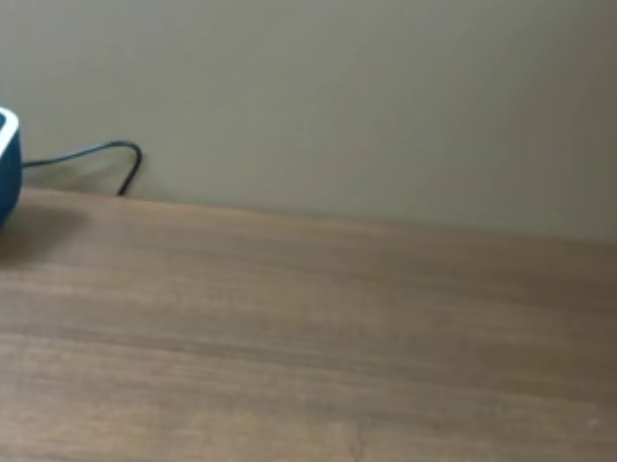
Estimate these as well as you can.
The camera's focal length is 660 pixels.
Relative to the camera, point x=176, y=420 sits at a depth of 364 mm.
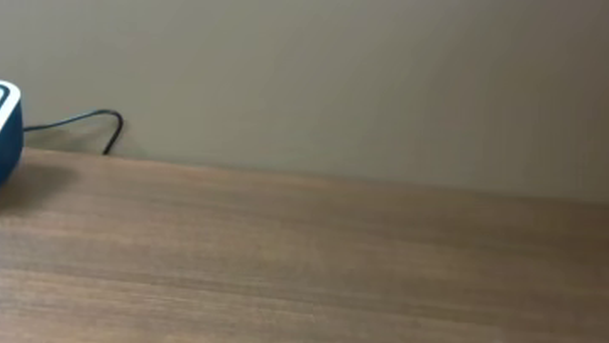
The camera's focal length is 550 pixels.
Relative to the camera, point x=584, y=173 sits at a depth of 682 mm.
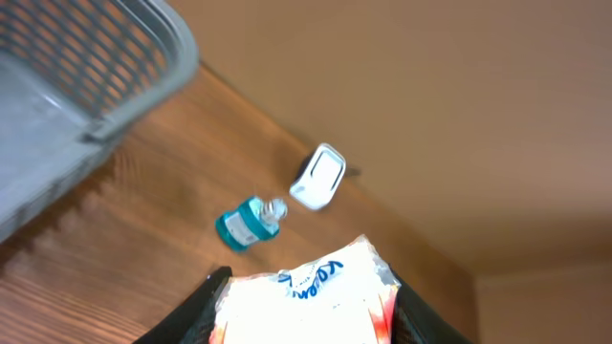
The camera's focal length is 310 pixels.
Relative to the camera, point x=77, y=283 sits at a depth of 418 mm.
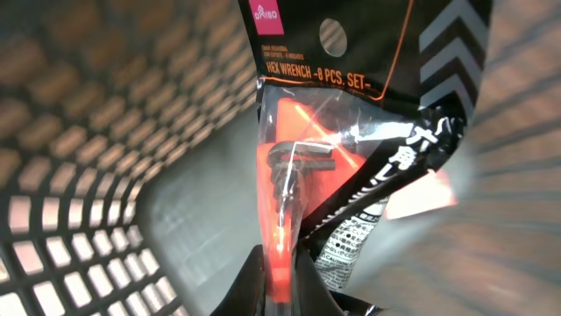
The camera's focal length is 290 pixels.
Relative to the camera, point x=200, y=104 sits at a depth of 275 mm.
